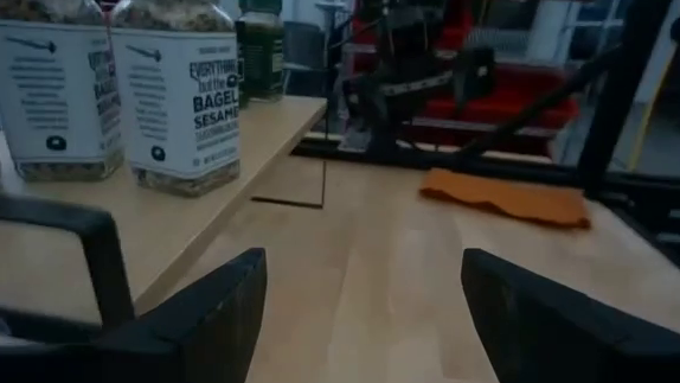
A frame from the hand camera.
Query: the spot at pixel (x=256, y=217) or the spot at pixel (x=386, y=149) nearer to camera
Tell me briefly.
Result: The spot at pixel (x=256, y=217) is closer to the camera.
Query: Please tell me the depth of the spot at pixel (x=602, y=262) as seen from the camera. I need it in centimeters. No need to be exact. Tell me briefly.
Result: Looks like 45 cm.
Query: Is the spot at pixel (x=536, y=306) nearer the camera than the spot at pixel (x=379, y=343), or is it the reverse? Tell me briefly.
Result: Pretty sure it's the spot at pixel (x=536, y=306).
